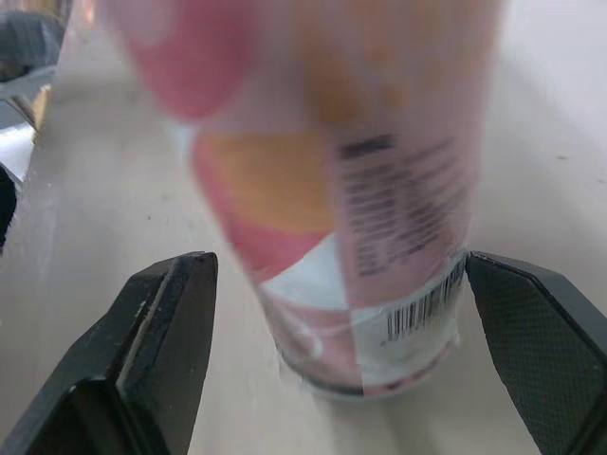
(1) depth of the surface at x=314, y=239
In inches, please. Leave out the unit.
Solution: 2.8
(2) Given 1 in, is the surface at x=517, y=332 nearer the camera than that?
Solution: no
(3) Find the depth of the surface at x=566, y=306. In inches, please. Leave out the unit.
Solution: 2.6
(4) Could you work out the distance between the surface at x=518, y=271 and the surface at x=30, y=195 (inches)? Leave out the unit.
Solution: 9.8
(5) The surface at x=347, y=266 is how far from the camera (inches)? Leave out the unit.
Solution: 2.9
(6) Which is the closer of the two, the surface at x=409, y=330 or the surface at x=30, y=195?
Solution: surface at x=409, y=330
